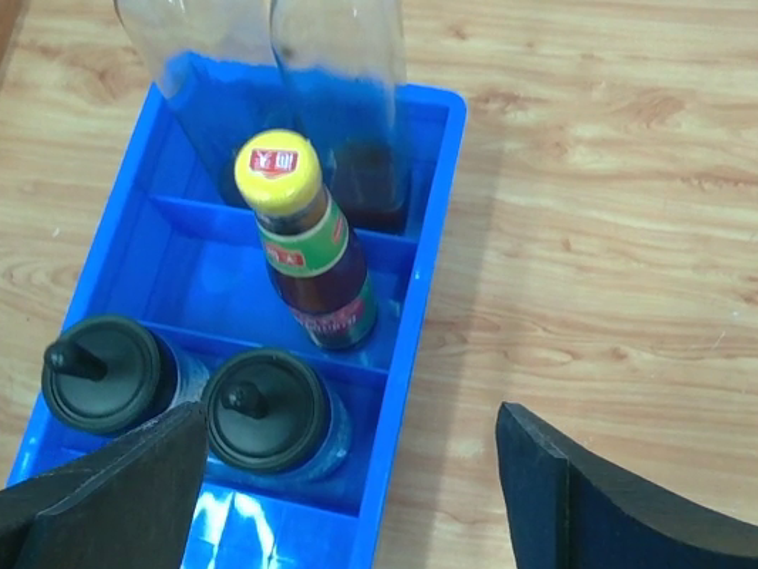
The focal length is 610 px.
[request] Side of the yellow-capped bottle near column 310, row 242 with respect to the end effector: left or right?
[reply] left
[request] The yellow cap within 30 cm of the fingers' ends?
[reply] Yes
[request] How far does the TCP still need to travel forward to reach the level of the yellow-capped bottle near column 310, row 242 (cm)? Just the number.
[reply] 12.6
